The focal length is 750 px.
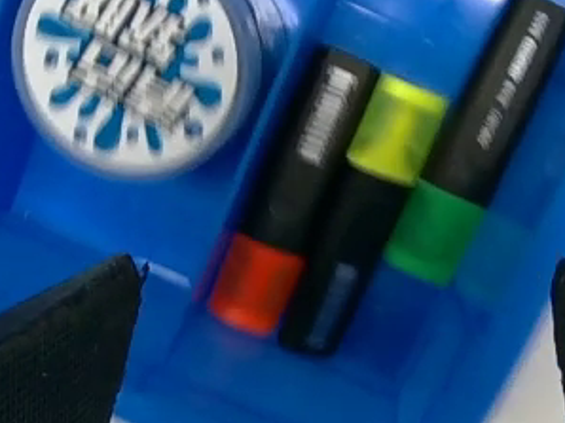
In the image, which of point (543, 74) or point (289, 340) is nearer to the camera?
point (543, 74)

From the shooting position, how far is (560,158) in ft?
0.654

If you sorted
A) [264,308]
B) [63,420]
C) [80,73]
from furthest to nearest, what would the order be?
[264,308], [80,73], [63,420]

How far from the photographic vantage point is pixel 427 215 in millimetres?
253

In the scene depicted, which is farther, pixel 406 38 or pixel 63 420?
pixel 406 38

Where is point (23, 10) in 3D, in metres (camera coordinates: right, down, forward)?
(-0.068, -0.053, 0.204)

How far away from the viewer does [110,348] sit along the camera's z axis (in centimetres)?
14.1

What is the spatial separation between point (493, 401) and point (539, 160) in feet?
0.238

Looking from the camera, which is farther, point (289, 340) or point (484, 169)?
point (289, 340)

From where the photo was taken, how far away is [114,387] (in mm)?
144

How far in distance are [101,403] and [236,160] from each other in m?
0.151

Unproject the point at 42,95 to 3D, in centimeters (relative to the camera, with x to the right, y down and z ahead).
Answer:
(-6.4, -3.1, 20.9)

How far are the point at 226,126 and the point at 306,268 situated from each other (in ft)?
0.255

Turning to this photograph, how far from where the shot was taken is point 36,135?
0.285 m

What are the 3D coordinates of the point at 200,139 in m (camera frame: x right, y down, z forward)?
(-0.022, -0.020, 0.205)

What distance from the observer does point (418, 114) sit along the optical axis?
245 millimetres

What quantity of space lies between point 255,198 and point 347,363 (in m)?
0.076

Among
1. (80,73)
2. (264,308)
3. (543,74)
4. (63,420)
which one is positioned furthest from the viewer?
(264,308)

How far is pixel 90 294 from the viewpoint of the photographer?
0.131 m

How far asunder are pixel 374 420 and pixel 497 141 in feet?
0.339

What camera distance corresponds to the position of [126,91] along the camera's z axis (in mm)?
205

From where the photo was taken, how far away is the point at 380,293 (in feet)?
0.923

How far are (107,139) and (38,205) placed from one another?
0.096 m
